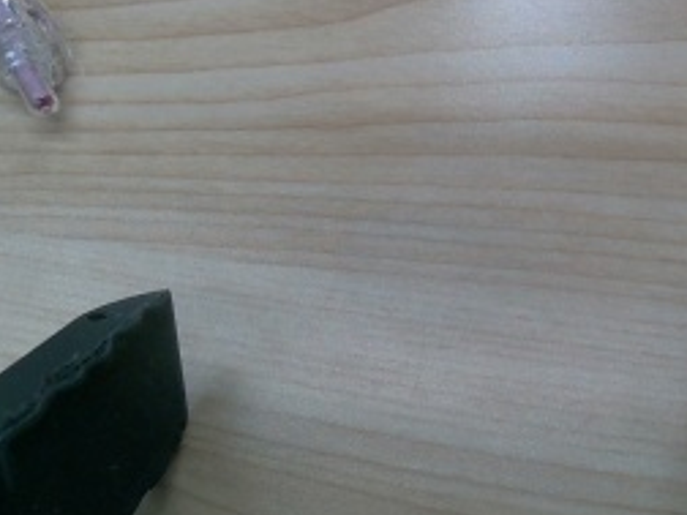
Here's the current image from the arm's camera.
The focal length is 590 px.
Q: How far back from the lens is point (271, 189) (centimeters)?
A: 12.1 centimeters
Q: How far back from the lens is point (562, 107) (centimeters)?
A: 12.3 centimeters
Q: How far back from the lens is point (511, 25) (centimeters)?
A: 13.5 centimeters
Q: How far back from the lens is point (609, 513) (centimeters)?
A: 8.5 centimeters
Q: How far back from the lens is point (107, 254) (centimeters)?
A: 11.7 centimeters
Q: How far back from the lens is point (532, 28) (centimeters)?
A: 13.4 centimeters
